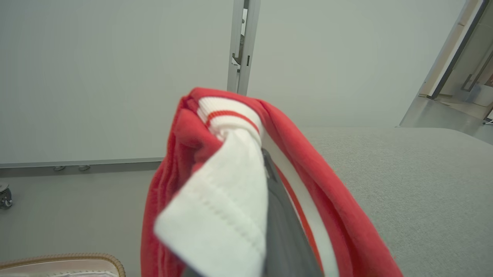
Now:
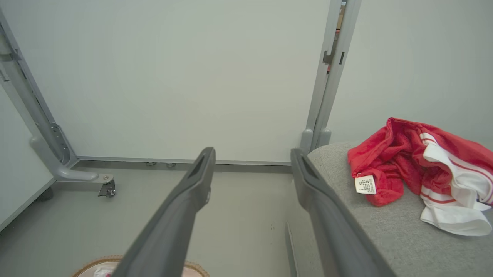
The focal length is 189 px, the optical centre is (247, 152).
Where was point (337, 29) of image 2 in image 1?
[242, 35]
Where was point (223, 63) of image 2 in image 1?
[134, 57]
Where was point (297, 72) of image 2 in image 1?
[210, 70]
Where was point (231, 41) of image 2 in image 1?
[141, 36]
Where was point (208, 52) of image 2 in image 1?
[117, 45]
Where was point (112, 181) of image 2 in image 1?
[7, 189]
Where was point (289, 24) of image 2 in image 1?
[198, 26]
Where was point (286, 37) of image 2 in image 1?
[196, 37]
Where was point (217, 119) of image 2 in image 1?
[133, 115]
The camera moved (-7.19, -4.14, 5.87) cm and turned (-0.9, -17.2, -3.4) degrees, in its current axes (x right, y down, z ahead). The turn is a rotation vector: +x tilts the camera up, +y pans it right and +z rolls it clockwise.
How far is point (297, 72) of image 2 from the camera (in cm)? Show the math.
Same point in image 1: (210, 70)
Lens distortion: small
Without the rotation = (210, 70) rotated by (0.9, 17.2, 3.4) degrees = (272, 67)
Shift in x = 272 - 297 = -25 px
Pixels from centre = 272 - 247 = 25 px
Depth = (focal length * move right - pixels from centre * move ahead) / shift = (189 * (-7.19) - 25 * 5.87) / (-25) = (-1358.91 - 146.75) / (-25) = -1505.66 / (-25) = 60.2 cm
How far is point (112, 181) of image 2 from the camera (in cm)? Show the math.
Same point in image 1: (7, 189)
Lens distortion: too large to triangulate
Depth: about 74.0 cm
